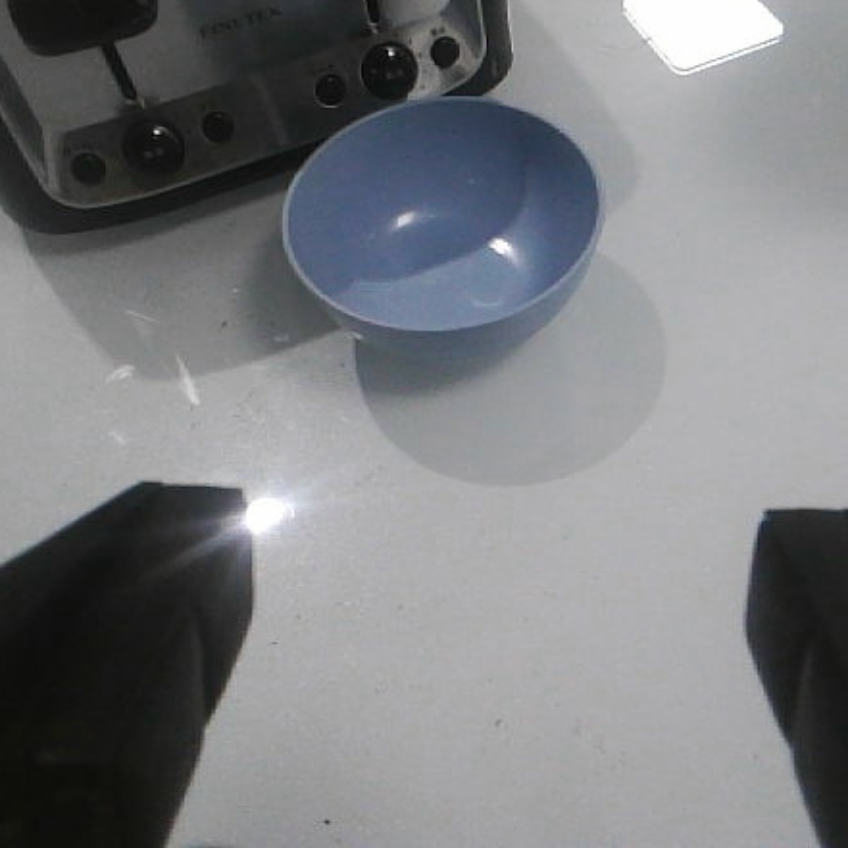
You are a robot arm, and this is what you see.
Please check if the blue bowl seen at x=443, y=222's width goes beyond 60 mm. Yes
